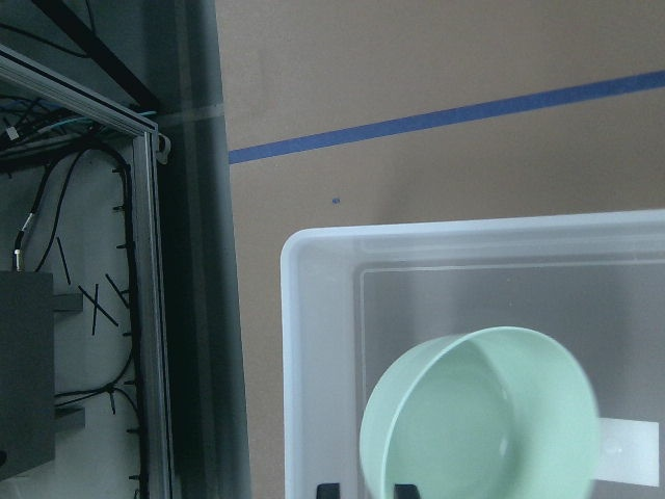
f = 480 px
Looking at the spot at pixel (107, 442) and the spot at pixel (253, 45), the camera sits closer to the spot at pixel (253, 45).
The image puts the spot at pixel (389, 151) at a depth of 329 millimeters.
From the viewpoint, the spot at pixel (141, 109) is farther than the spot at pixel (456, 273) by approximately 1025 millimeters.
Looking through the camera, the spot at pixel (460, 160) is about 315 millimeters away.
